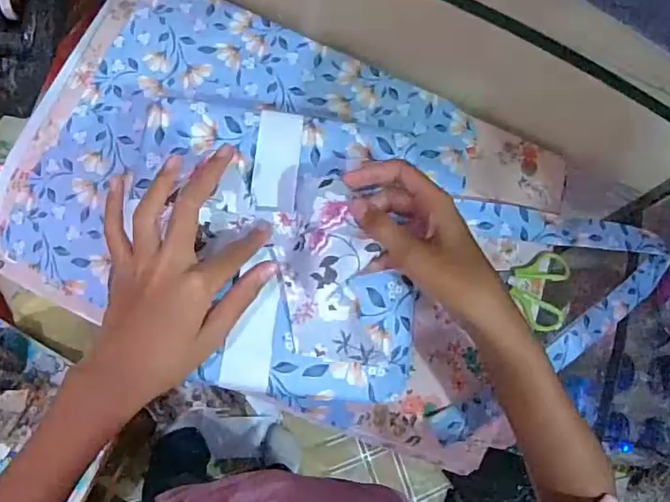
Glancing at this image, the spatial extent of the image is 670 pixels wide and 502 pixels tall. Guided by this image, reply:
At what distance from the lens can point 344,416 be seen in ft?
1.670

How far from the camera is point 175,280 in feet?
1.088

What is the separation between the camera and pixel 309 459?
4.688 feet

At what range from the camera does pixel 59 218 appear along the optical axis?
0.480m

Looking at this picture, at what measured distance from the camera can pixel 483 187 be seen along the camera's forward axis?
0.552 metres

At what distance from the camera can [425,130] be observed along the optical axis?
0.553 metres

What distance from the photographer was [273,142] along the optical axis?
1.423ft

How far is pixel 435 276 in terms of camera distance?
1.189 ft

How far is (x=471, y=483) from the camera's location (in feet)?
4.923
